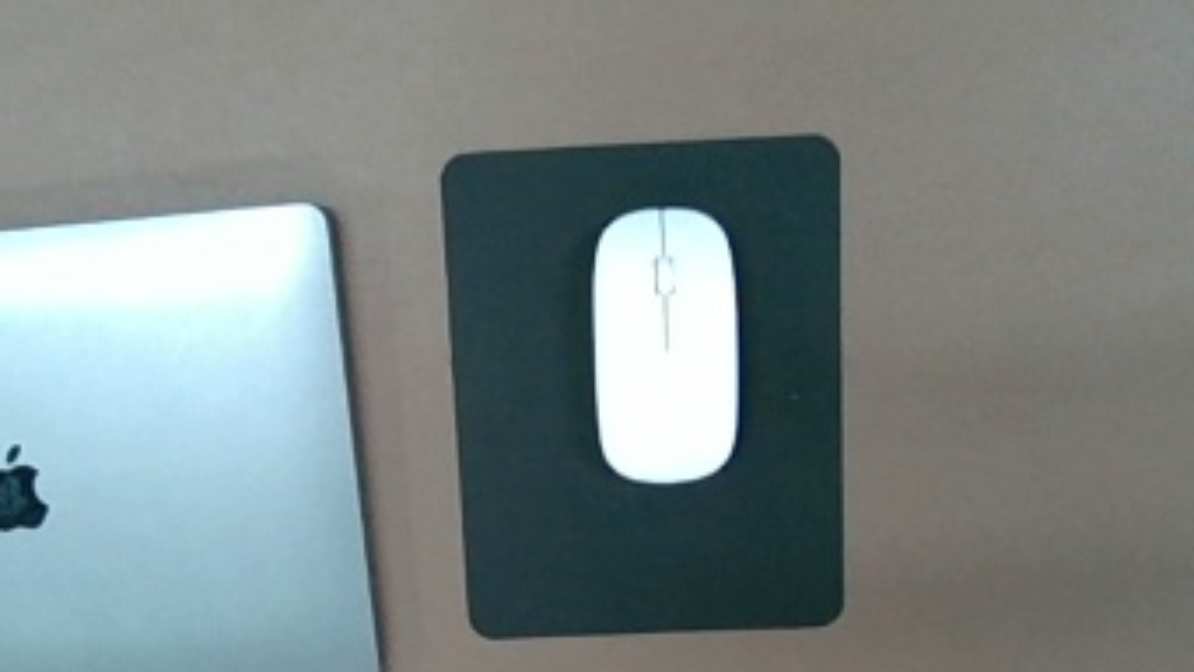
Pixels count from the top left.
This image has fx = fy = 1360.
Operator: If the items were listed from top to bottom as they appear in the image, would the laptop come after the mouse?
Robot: yes
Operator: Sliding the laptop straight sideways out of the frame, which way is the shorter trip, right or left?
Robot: left
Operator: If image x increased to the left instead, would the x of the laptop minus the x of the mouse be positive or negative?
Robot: positive
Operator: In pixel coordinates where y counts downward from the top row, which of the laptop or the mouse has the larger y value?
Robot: the laptop
